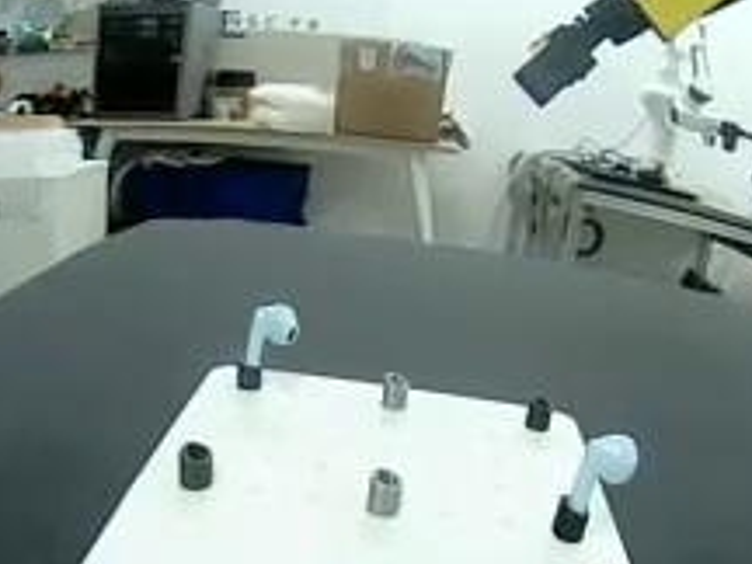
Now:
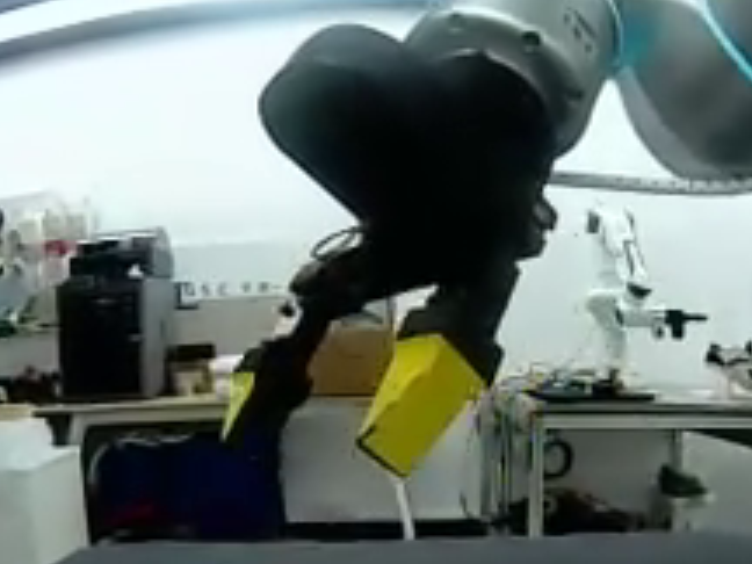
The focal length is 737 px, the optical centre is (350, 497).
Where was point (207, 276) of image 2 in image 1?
[255, 8]
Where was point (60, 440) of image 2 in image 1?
[88, 152]
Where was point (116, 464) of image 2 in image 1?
[140, 182]
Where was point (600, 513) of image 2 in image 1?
hidden
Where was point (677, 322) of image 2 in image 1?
[730, 135]
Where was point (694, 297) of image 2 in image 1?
out of view
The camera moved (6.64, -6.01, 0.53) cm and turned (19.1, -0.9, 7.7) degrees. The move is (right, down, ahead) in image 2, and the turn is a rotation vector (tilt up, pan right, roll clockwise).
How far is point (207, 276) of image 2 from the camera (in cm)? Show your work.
Match in image 1: (255, 8)
Lens distortion: too large to triangulate
Depth by eye ~ 300.3 cm
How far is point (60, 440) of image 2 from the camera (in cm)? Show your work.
Match in image 1: (88, 152)
Lens distortion: too large to triangulate
Depth by eye ~ 268.3 cm
